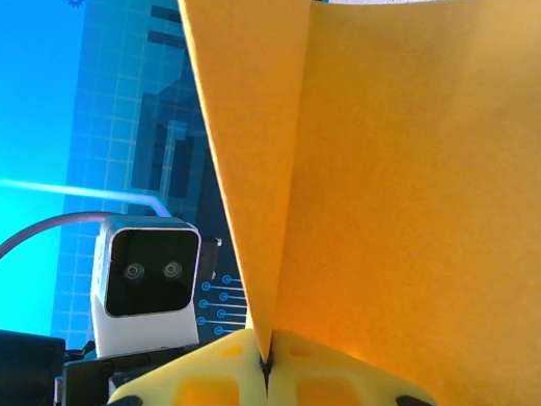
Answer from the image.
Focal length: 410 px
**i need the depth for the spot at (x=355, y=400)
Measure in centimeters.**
about 6.6 cm

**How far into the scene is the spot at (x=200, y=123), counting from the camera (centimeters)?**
about 75.8 cm

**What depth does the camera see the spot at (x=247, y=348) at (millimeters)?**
about 79 mm

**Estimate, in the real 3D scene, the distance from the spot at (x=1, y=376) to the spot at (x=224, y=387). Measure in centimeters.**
about 20.3 cm

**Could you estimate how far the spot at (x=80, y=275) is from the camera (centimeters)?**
about 74.7 cm

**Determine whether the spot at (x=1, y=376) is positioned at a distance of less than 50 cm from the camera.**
yes

